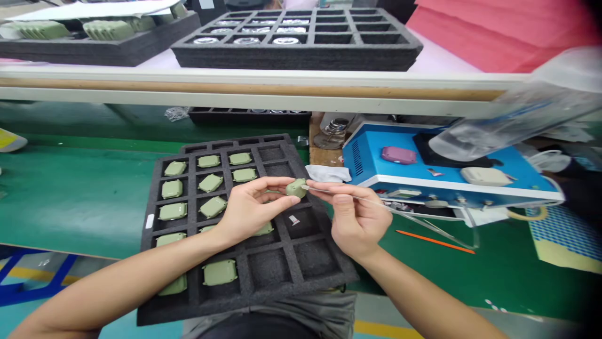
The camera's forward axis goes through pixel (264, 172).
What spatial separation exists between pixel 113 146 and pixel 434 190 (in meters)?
0.82

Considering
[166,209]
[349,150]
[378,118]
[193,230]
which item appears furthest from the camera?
[378,118]

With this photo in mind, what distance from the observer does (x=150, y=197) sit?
293 millimetres

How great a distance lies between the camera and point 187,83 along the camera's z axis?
0.753ft

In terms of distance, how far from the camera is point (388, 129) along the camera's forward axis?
30.7 centimetres

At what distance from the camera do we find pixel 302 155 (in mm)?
437

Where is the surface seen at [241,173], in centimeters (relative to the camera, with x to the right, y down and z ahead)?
(-4.9, 0.4, 33.0)

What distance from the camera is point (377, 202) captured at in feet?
0.56

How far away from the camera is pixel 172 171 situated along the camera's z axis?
0.34m

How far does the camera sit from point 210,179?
32.3cm

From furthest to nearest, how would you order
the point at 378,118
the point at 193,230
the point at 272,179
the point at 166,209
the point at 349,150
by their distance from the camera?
the point at 378,118 > the point at 349,150 > the point at 166,209 > the point at 193,230 > the point at 272,179

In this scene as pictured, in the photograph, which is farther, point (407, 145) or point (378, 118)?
point (378, 118)

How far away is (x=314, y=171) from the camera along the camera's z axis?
1.219ft

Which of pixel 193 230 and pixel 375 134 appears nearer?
pixel 193 230

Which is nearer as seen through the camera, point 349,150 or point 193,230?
point 193,230

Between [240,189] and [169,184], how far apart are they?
0.658 feet

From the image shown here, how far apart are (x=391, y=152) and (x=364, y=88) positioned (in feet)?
0.46

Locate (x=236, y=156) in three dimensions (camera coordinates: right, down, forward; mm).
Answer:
(-66, -46, 355)

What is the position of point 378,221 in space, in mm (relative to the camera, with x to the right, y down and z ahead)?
(130, 75, 173)

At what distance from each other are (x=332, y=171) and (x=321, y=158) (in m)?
0.07

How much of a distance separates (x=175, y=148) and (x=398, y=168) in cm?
58.1

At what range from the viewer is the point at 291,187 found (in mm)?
214

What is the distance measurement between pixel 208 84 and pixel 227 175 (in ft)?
0.67
